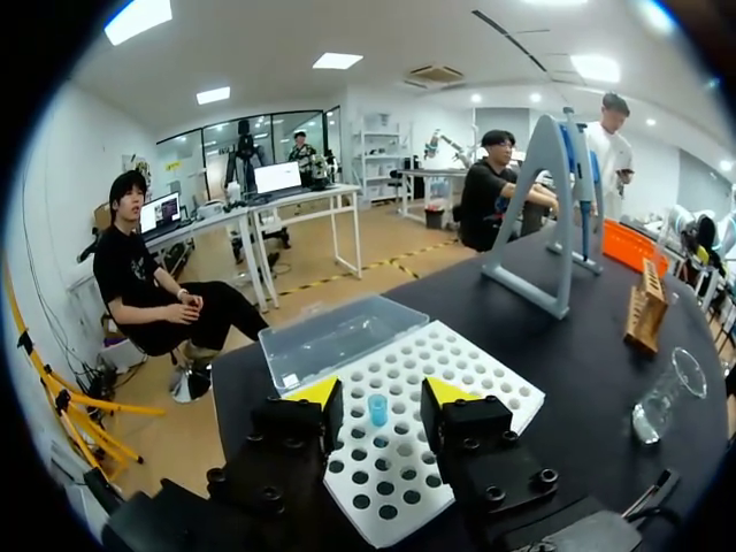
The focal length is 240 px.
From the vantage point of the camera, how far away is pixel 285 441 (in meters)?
0.07

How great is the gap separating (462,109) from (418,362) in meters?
6.86

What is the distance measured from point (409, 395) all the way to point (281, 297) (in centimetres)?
185.5

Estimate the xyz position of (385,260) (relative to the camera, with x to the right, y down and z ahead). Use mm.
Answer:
(60, -258, 2310)

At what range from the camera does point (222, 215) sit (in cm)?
116.1

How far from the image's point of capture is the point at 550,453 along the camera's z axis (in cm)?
12.8

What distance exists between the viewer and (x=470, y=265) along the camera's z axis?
1.396 ft

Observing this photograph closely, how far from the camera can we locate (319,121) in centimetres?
467.4

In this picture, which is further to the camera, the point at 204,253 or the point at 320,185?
the point at 204,253

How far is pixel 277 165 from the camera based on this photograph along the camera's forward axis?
1545 millimetres

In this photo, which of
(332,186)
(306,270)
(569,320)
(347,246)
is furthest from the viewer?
(347,246)

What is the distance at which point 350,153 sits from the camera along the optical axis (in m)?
4.27

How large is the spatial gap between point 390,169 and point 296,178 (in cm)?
343.0

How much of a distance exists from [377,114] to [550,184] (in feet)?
11.44

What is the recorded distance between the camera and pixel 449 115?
15.286 feet

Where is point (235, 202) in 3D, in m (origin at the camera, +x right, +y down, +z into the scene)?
(-0.884, -0.520, 1.242)

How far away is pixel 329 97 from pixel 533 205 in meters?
5.21

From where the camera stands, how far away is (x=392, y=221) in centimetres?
349.3

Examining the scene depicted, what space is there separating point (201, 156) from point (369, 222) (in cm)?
407.4

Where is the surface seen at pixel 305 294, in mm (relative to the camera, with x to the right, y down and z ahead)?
(-570, 56, 1820)

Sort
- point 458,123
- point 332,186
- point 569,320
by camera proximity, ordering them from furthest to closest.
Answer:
point 458,123
point 332,186
point 569,320

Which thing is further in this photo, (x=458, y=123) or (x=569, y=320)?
(x=458, y=123)

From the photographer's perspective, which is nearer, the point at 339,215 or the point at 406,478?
the point at 406,478
